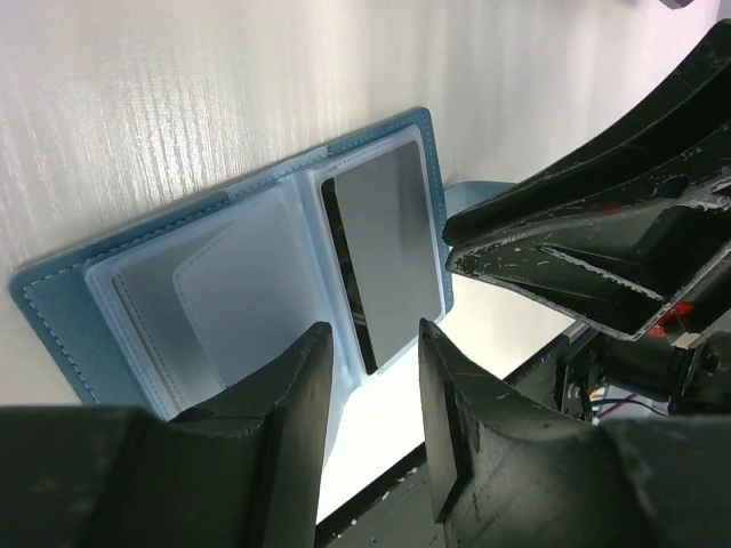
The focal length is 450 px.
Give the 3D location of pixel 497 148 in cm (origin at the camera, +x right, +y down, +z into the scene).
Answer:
(6.7, -6.7, 23.7)

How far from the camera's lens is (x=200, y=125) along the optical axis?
0.126 meters

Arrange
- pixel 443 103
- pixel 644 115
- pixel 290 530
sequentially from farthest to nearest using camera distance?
pixel 443 103, pixel 644 115, pixel 290 530

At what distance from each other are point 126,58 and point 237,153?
0.037 metres

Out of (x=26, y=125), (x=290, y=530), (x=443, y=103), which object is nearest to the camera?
(x=290, y=530)

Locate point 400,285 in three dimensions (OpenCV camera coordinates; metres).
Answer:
(0.013, 0.005, 0.193)

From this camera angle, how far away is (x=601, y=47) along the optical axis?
302 millimetres

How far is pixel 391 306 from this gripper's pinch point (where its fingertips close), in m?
0.043

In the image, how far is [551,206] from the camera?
171 mm

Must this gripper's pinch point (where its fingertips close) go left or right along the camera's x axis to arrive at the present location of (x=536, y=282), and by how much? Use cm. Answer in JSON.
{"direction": "right", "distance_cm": 6.6}

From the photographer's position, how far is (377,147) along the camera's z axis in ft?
0.553

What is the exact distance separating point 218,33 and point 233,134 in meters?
0.027

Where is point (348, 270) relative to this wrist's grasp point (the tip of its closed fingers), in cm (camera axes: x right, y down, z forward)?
(-0.9, -2.1, 2.0)

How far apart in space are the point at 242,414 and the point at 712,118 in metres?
0.171

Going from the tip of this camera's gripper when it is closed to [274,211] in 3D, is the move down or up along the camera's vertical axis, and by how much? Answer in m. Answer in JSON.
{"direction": "up", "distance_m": 0.039}

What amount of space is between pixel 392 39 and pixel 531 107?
11.9cm

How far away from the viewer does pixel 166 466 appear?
0.127 feet

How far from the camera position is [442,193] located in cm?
20.7

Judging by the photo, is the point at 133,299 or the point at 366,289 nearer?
the point at 133,299

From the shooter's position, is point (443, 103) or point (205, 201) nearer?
point (205, 201)

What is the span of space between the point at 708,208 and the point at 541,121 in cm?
14.5

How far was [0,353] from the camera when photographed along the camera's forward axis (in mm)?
104

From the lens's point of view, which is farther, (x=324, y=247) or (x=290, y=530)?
(x=324, y=247)

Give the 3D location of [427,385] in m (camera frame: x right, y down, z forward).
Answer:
(0.014, 0.027, 0.110)

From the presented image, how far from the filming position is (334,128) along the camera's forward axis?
159 millimetres

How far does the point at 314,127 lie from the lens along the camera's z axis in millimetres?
153

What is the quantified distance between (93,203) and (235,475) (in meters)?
0.091
